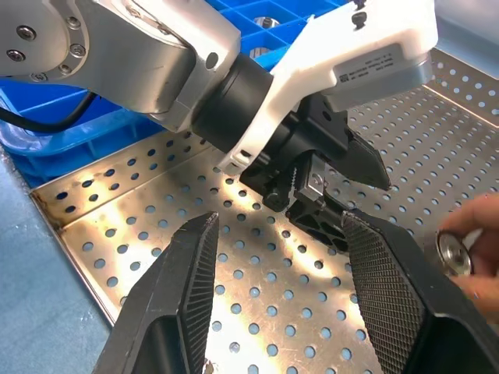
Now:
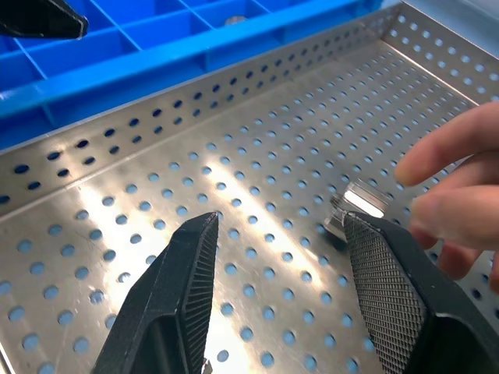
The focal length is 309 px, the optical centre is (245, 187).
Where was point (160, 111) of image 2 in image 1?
[172, 142]
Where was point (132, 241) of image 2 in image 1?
[153, 253]
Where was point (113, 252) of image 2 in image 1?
[138, 264]
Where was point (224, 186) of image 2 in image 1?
[230, 203]
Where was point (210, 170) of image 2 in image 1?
[216, 190]
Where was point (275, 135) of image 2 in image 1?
hidden
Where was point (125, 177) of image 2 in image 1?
[144, 199]
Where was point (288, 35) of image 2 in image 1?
hidden
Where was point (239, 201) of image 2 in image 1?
[243, 216]
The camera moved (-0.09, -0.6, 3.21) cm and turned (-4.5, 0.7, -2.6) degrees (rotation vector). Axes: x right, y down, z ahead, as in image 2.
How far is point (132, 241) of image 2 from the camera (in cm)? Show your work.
Match in image 1: (153, 253)
Lens distortion: small
Without the rotation = (153, 253) rotated by (4.5, -0.7, 2.6) degrees = (148, 224)
Shift in y = 224 - 241 = -17 px
Pixels from centre = 224 - 187 = 37 px
Depth = (focal length * move down - pixels from centre * move ahead) / shift = (309 * (-0.6) - 37 * 3.21) / (-17) = (-185.4 - 118.77) / (-17) = -304.17 / (-17) = 17.9 cm
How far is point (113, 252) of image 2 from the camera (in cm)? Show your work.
Match in image 1: (138, 264)
Lens distortion: small
Without the rotation = (138, 264) rotated by (4.5, -0.7, 2.6) degrees = (133, 234)
Shift in x = 133 - 113 = 20 px
Pixels from centre = 133 - 245 = -112 px
Depth = (focal length * move right - pixels from centre * move ahead) / shift = (309 * (-0.09) - (-112) * 3.21) / 20 = (-27.81 - (-359.52)) / 20 = 331.71 / 20 = 16.6 cm
